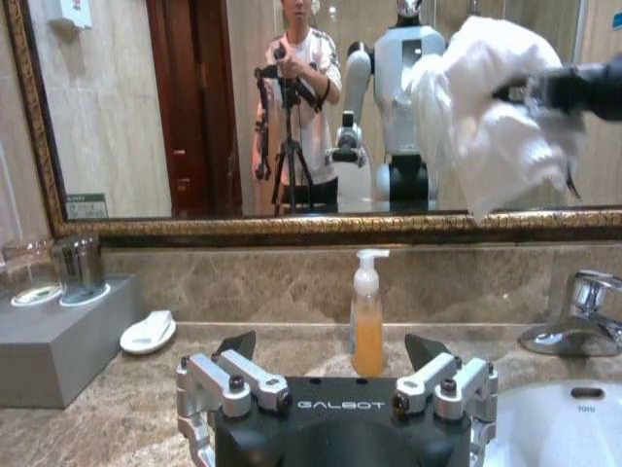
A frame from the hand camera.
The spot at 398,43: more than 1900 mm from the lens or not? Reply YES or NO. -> NO
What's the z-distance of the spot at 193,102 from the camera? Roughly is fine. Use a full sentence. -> Relative to the camera, the spot at 193,102 sits at a depth of 1822 mm.
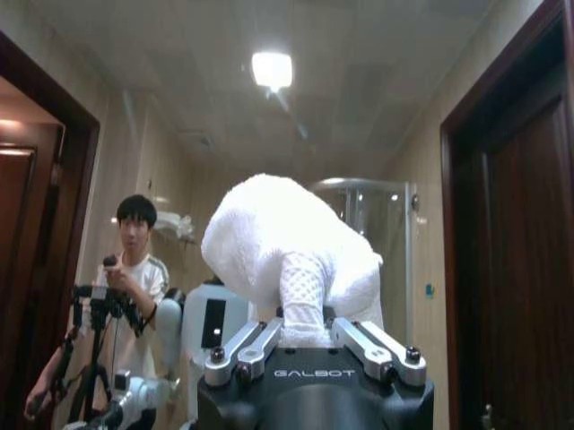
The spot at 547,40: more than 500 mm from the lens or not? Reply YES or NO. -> YES
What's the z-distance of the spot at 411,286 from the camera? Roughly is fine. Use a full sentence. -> Relative to the camera, the spot at 411,286 sits at a depth of 2024 mm.
